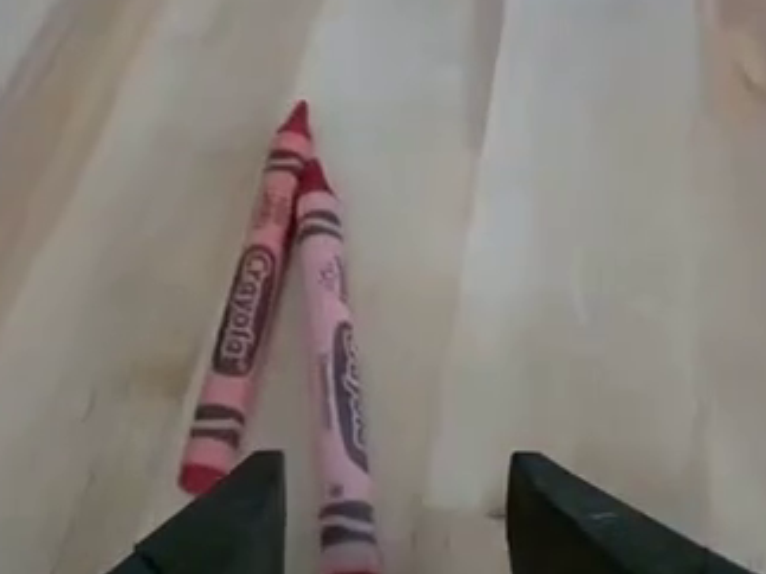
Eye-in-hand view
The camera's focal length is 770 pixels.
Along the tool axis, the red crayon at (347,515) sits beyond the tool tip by 6mm.
